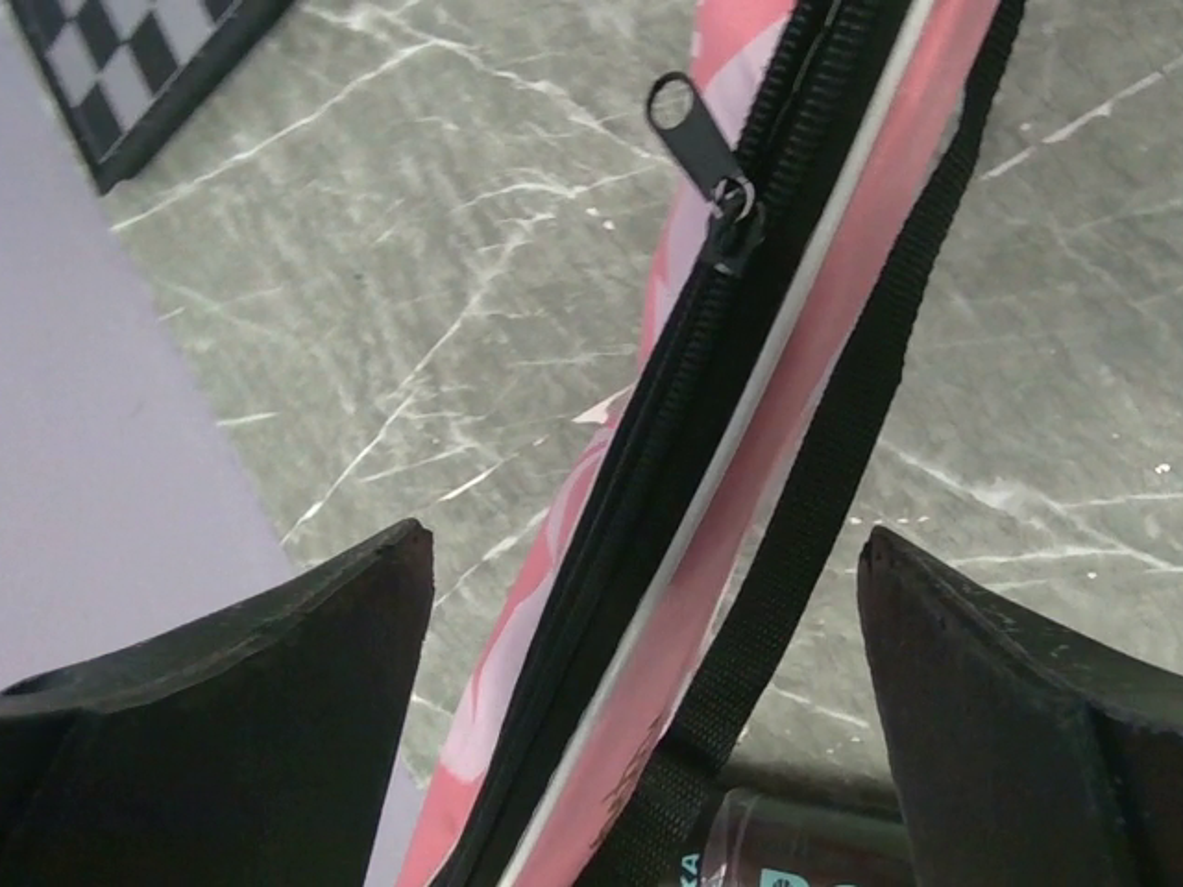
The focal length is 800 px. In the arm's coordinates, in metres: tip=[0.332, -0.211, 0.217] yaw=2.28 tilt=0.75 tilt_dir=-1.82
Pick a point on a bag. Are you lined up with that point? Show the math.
Bag: at (810, 189)
Spot straight below the gripper: (908, 363)
Gap right in the image ≈ 0.033 m (measured parallel to the ground, though from here the point appears left of the landing spot)
Gap up in the image ≈ 0.063 m
Image right, in the arm's axes = (cos(yaw), sin(yaw)) = (cos(2.28), sin(2.28)) = (-0.651, 0.759)
Image up, in the arm's axes = (-sin(yaw), cos(yaw)) = (-0.759, -0.651)
Move = gap right · image right + gap up · image up = 0.033 · (-0.651, 0.759) + 0.063 · (-0.759, -0.651) = (-0.069, -0.016) m
Goal = tip + move = (0.332, -0.211) + (-0.069, -0.016) = (0.263, -0.227) m
Distance to move = √((-0.069)² + (-0.016)²) = 0.071 m
Lined up (within 0.02 m)? 0.071 ≥ 0.02, so no
